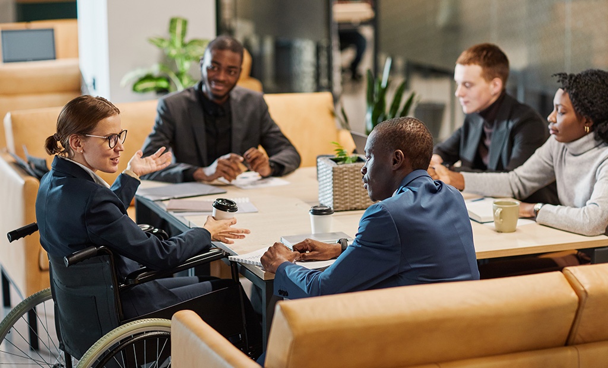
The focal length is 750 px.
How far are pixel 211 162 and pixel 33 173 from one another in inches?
35.2

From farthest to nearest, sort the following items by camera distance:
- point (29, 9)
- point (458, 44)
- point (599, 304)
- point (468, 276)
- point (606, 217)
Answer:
point (29, 9) > point (458, 44) > point (606, 217) > point (468, 276) > point (599, 304)

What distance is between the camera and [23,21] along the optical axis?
1116 centimetres

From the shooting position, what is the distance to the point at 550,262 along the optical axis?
296 centimetres

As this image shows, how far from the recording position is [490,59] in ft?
12.0

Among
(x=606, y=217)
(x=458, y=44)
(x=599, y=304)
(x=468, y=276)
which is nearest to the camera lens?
(x=599, y=304)

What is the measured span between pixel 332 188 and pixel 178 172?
921 mm

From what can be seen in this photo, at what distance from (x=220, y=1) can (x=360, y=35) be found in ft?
5.90

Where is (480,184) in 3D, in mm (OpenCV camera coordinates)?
(753, 1, 3221)

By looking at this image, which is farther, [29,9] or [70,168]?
[29,9]

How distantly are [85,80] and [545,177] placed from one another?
481 cm

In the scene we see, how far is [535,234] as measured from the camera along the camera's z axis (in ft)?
8.65

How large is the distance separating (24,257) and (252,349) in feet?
5.00

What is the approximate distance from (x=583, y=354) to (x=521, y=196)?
1624mm

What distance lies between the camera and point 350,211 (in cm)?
301

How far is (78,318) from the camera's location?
2289mm

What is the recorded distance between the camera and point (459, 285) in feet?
5.36

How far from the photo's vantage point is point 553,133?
2.92m

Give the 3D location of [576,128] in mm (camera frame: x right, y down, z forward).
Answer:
(1040, -212, 2877)

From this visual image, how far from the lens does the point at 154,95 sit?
5953mm

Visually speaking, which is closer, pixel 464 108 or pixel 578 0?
pixel 464 108

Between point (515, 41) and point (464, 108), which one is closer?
point (464, 108)

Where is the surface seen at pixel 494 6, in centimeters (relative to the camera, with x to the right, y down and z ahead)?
(160, -149, 633)
